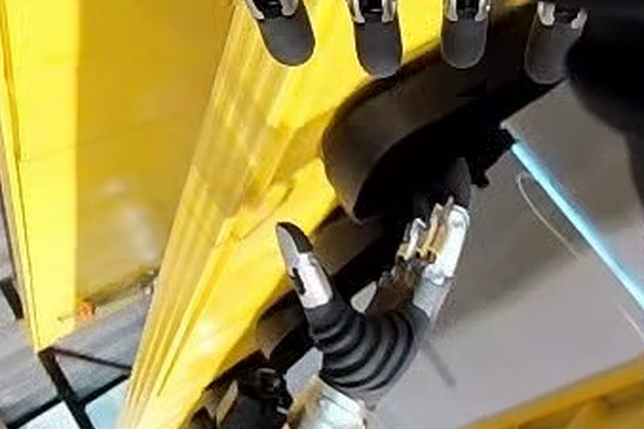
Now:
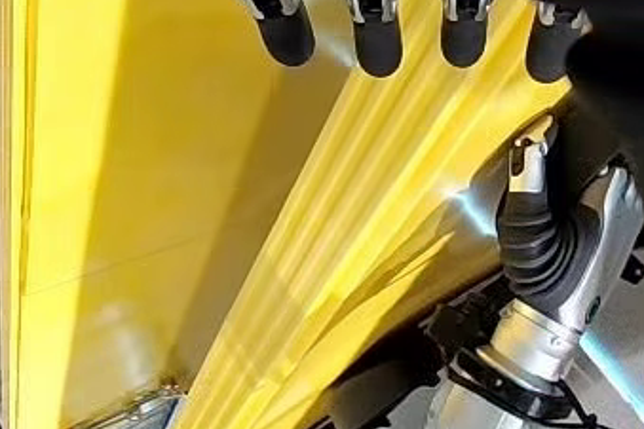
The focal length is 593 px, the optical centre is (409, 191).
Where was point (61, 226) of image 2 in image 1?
[48, 91]
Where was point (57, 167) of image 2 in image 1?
[35, 24]
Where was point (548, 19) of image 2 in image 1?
on the gripper
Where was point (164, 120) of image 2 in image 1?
out of view
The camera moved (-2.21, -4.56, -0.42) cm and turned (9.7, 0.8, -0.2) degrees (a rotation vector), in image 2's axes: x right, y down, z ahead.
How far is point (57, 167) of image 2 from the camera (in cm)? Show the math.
In image 1: (35, 24)
Lens distortion: small
Corrected for the turn = (35, 24) rotated by (-9.7, -0.8, 0.2) degrees = (36, 126)
Parallax in y = 126 − 167 = -41 px
Pixels from centre = 126 − 191 = -65 px
Depth = (focal length × move down − pixels from centre × move ahead) / parallax = (593 × (-4.56) − (-65) × (-0.42)) / (-41) = (-2704.08 − 27.3) / (-41) = -2731.38 / (-41) = 66.6 cm
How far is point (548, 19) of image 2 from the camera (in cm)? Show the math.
In image 1: it moves with the camera, so can't triangulate
Estimated depth ≈ 14.3 cm
